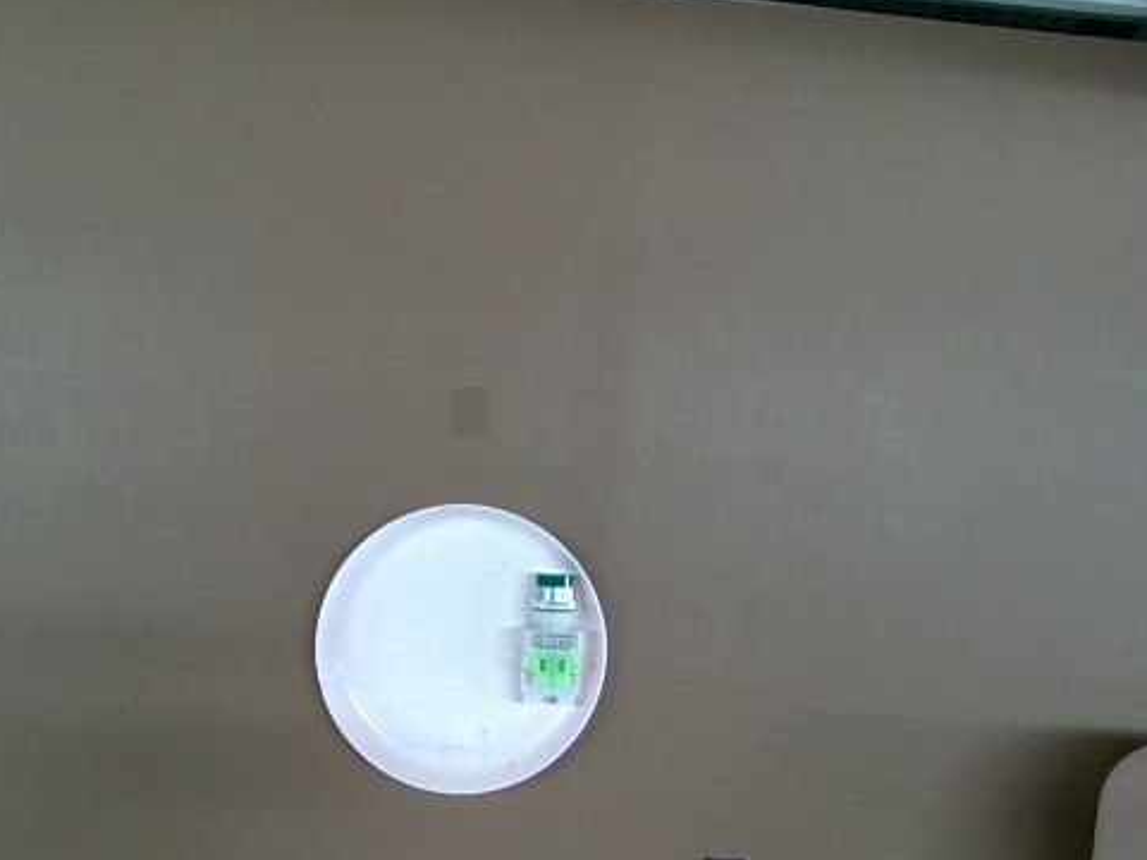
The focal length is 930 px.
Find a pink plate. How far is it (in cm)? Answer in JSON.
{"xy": [412, 693], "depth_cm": 60.3}
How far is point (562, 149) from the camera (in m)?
0.595
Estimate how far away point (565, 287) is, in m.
0.598
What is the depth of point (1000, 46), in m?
0.595
